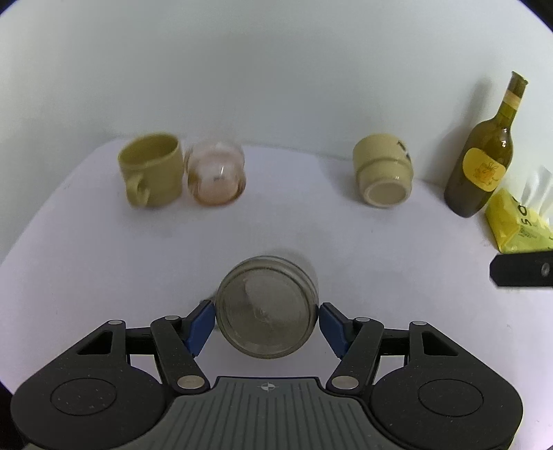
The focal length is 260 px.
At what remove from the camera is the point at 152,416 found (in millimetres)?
46

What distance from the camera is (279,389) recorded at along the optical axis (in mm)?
60

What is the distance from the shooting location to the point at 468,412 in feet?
0.133

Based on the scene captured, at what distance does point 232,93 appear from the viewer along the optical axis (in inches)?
14.54

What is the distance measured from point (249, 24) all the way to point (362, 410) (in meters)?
0.433

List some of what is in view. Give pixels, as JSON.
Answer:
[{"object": "yellow mug", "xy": [151, 170]}, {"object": "pinkish glass", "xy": [215, 177]}]

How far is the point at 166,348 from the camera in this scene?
3.07 inches

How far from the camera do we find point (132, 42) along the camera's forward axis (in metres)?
0.271

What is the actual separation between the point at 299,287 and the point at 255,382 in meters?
0.078

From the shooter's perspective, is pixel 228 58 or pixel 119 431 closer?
pixel 119 431

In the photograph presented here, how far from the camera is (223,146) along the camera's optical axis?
0.277 meters

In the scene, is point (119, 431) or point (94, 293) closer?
point (119, 431)

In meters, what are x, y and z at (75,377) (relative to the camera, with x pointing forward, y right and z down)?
(0.052, -0.055, 0.036)

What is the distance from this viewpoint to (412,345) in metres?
0.078

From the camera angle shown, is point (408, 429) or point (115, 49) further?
point (115, 49)

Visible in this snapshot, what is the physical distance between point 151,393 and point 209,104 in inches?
16.97

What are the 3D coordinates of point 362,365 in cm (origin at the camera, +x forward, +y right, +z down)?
(7.0, 2.8, 3.5)

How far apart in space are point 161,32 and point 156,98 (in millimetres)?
117
